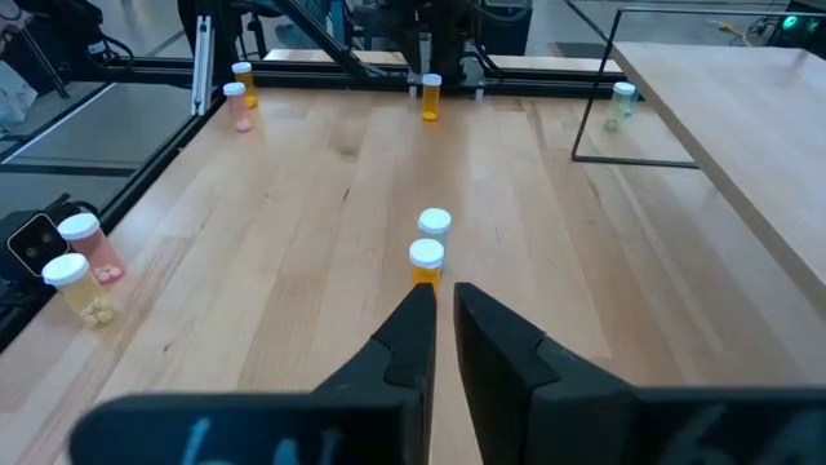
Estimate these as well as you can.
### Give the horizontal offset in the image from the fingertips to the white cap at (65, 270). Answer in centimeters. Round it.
26 cm to the left.

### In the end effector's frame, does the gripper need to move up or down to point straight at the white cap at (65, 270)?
Down.

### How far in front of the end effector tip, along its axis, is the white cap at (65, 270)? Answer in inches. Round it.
7 in.

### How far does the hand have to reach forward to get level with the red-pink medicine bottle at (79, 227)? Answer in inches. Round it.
9 in.

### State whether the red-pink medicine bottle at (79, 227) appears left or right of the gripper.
Left.

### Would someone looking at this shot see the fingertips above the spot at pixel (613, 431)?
Yes.

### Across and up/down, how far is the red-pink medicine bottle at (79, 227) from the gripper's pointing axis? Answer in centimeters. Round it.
28 cm to the left, 6 cm down.

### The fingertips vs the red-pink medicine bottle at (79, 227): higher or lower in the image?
Lower.

